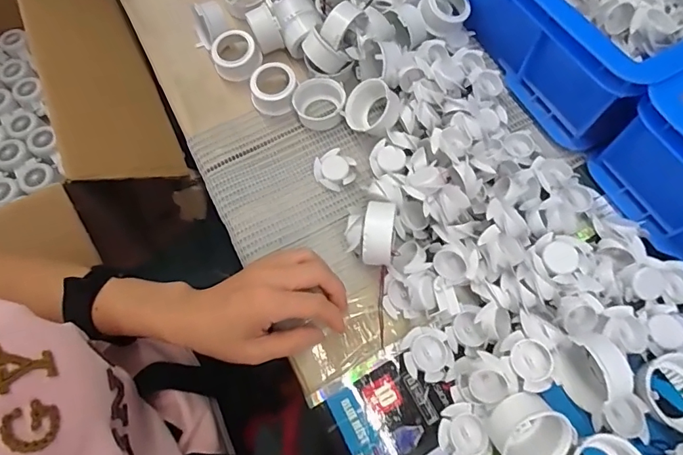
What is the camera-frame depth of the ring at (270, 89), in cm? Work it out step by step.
Edge pixels: (273, 61), (273, 117)
Real size across the line of sight ≈ 5.9 cm
Size in the image = 117 − 61 = 56 px
Focal length ≈ 450 px
Distance = focal length × real size ÷ size in the image = 450 × 5.9 ÷ 56 = 47.4 cm
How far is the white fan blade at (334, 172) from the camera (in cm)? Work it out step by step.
Edge pixels: (312, 169), (356, 169)
Real size across the line of sight ≈ 4.3 cm
Size in the image = 356 − 312 = 44 px
Distance = focal length × real size ÷ size in the image = 450 × 4.3 ÷ 44 = 44.0 cm
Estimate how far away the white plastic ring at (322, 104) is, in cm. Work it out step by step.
Edge pixels: (318, 76), (318, 131)
Real size across the line of sight ≈ 5.7 cm
Size in the image = 131 − 76 = 55 px
Distance = focal length × real size ÷ size in the image = 450 × 5.7 ÷ 55 = 46.6 cm
